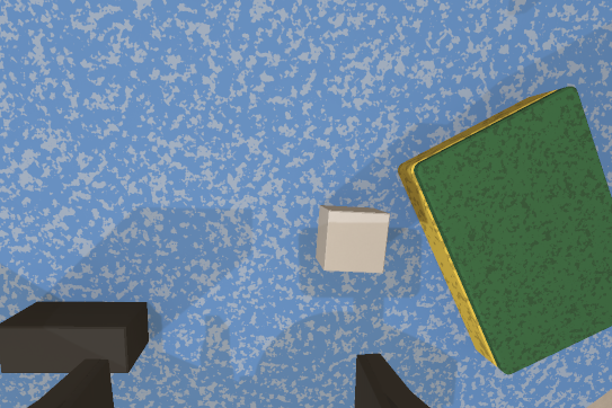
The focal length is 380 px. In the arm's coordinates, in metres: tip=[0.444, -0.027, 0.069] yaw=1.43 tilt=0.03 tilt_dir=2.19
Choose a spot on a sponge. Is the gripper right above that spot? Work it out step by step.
Sponge: at (525, 230)
Going straight down, the gripper lands at: (245, 289)
Error right in the picture: about 0.126 m
Error up in the picture: about 0.033 m
Picture right, in the arm's axes = (cos(yaw), sin(yaw)) = (cos(1.43), sin(1.43)) = (0.140, 0.990)
Picture up, in the arm's axes = (-sin(yaw), cos(yaw)) = (-0.990, 0.140)
Move = error right * picture right + error up * picture up = 0.126 * (0.140, 0.990) + 0.033 * (-0.990, 0.140) = (-0.015, 0.129) m
New position = tip + move = (0.444, -0.027) + (-0.015, 0.129) = (0.429, 0.102) m
Length of the move = sqrt((-0.015)^2 + 0.129^2) = 0.130 m
Lined up (within 0.02 m)? 0.130 >= 0.02, so no
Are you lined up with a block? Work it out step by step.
Block: at (352, 239)
Going straight down, the gripper lands at: (245, 289)
Error right in the picture: about 0.048 m
Error up in the picture: about 0.030 m
Picture right, in the arm's axes = (cos(yaw), sin(yaw)) = (cos(1.43), sin(1.43)) = (0.140, 0.990)
Picture up, in the arm's axes = (-sin(yaw), cos(yaw)) = (-0.990, 0.140)
Move = error right * picture right + error up * picture up = 0.048 * (0.140, 0.990) + 0.030 * (-0.990, 0.140) = (-0.023, 0.052) m
New position = tip + move = (0.444, -0.027) + (-0.023, 0.052) = (0.421, 0.025) m
Length of the move = sqrt((-0.023)^2 + 0.052^2) = 0.057 m
Lined up (within 0.02 m)? 0.057 >= 0.02, so no
